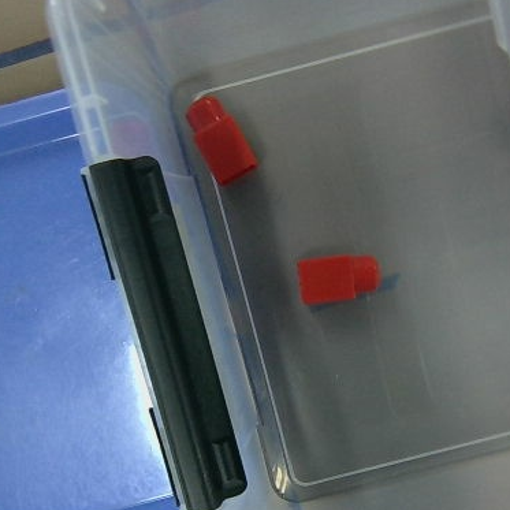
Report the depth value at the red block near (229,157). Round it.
43 cm.
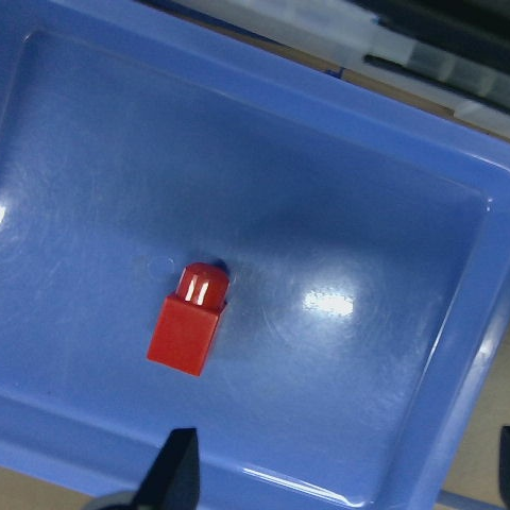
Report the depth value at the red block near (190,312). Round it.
26 cm.
